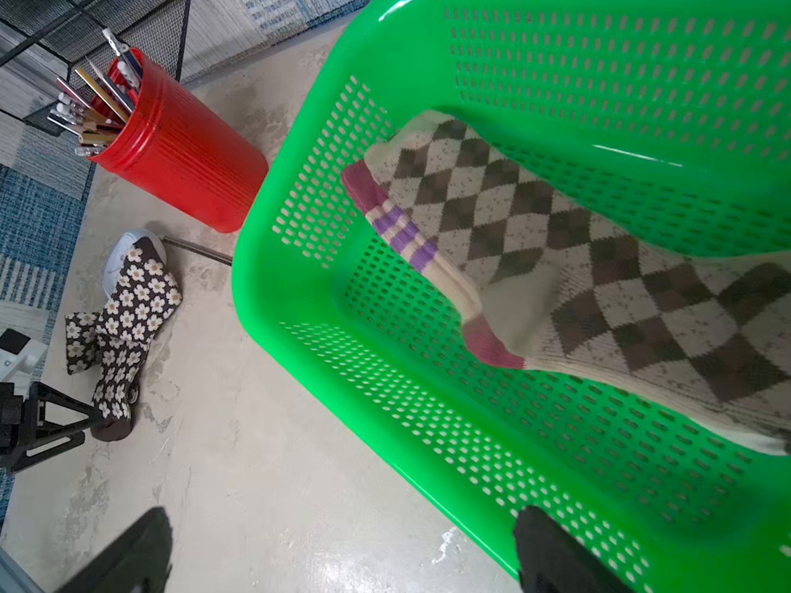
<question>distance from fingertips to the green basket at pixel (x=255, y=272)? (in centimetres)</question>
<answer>22.6 centimeters</answer>
